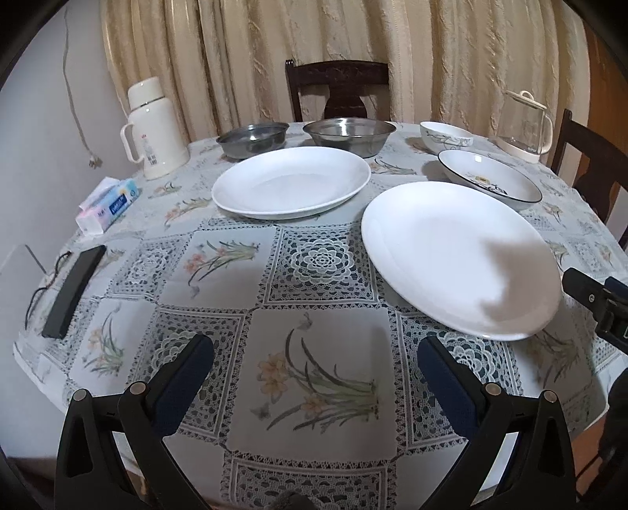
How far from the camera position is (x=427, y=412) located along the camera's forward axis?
0.113m

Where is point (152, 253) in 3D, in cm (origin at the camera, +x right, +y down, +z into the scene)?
(-19.8, -1.5, 24.6)

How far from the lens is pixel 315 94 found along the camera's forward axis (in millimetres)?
749

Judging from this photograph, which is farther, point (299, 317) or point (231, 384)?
point (299, 317)

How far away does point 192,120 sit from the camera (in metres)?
0.745

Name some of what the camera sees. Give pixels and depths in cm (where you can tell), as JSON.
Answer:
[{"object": "cream thermos", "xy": [151, 130], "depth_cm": 37.5}, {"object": "tissue pack", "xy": [110, 206], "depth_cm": 31.6}, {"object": "smaller white plate", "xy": [291, 183], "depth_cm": 32.6}, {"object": "large white plate", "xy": [455, 255], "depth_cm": 19.7}, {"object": "cable", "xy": [39, 290]}, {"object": "black-rimmed flower plate", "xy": [491, 181], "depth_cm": 30.2}]

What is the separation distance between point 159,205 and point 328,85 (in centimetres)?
72.2

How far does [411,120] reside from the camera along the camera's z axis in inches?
26.23

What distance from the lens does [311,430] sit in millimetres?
116

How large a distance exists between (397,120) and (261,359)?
0.826 metres

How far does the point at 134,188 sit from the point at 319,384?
0.495 meters

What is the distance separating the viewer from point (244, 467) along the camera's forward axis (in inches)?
3.91

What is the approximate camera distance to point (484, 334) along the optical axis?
0.114 meters

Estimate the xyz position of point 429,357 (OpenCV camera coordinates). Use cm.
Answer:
(5.0, 4.0, 9.2)

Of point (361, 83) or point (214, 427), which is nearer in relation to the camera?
point (214, 427)

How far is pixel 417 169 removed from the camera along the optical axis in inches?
13.47

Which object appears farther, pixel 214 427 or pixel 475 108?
pixel 475 108

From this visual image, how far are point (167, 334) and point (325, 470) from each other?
156 millimetres
